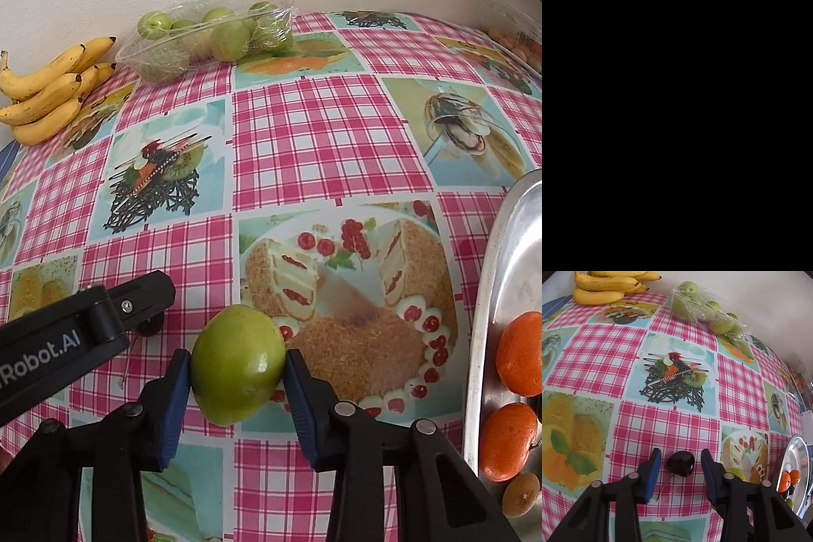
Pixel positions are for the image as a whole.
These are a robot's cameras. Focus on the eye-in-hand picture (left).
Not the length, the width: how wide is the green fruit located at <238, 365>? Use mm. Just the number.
37
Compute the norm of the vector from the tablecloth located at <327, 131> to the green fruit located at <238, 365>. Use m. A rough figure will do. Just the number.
0.15
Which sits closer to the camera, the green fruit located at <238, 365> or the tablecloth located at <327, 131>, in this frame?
green fruit
